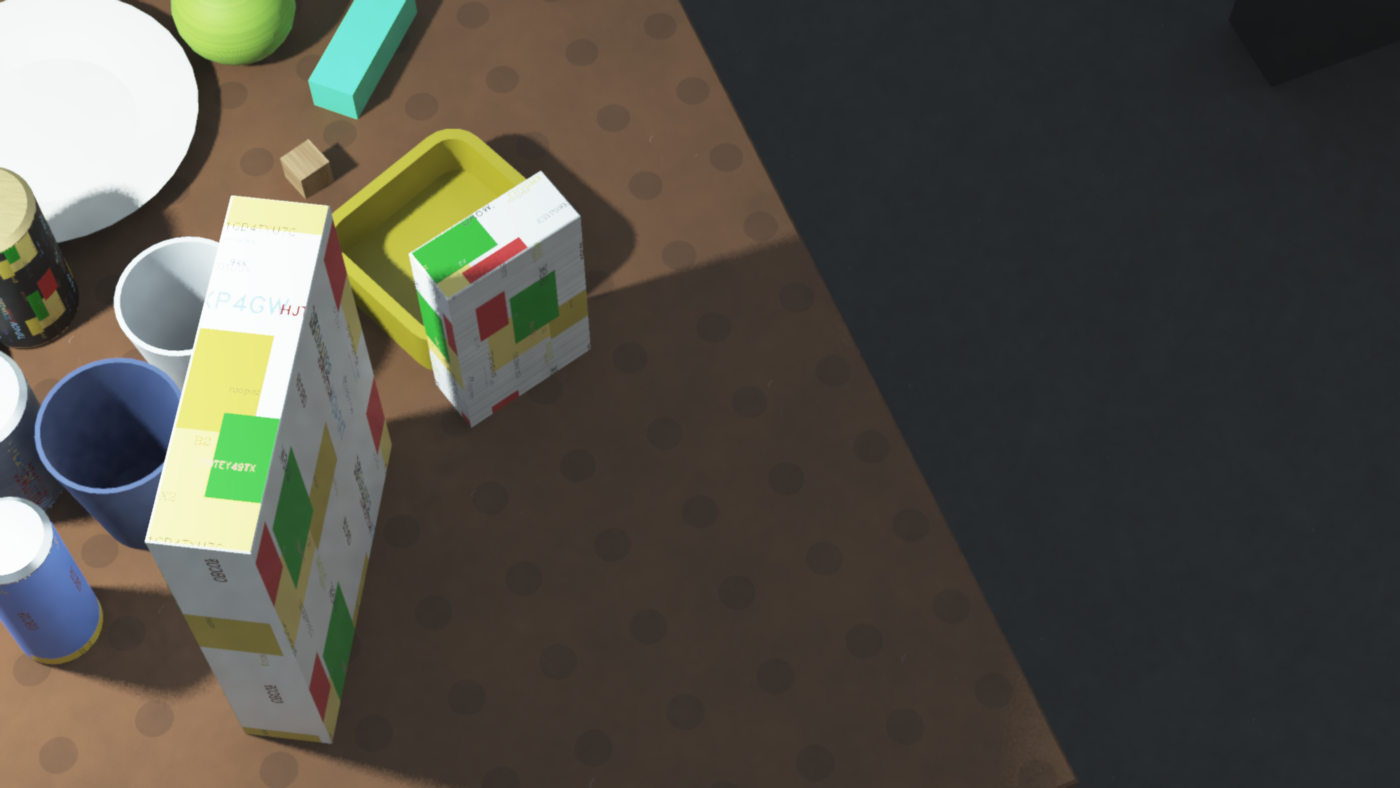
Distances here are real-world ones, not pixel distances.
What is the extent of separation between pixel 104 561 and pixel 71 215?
247 mm

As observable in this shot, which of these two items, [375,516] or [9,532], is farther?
[375,516]

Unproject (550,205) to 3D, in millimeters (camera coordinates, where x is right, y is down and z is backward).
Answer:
(-87, -110, -1342)

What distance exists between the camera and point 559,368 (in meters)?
1.478

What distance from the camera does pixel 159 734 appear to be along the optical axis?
136.6 cm

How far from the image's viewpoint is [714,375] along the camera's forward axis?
4.851ft

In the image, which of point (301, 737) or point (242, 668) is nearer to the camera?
point (242, 668)

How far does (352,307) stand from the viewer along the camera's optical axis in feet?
4.218

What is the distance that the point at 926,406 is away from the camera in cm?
237.7

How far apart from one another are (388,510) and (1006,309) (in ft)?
3.724

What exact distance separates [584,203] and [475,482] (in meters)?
0.215

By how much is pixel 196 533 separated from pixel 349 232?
0.425 metres

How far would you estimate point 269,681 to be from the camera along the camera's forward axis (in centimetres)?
127.6

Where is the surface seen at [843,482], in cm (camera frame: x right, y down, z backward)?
(9.0, 5.6, -144.5)

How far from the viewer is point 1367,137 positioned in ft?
8.308

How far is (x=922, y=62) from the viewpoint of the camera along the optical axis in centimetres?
257.4

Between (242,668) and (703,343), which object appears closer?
(242,668)
